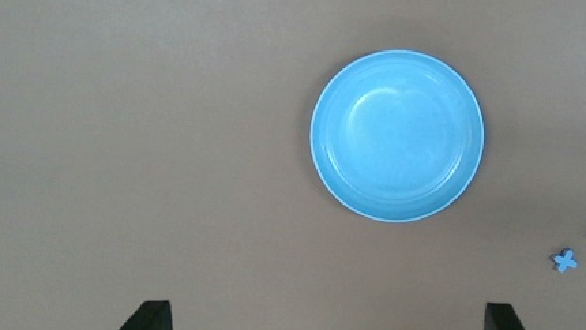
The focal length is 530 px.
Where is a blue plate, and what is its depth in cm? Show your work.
Location: (398, 127)
Edge pixels: (310, 136), (483, 136)
Apparent span = 483 - 310 = 173 px
Real span ~ 20.0 cm
Depth = focal length * real span / apparent span = 530 * 20.0 / 173 = 61.3 cm
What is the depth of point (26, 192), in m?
0.639
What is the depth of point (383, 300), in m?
0.661
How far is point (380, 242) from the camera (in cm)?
65.1
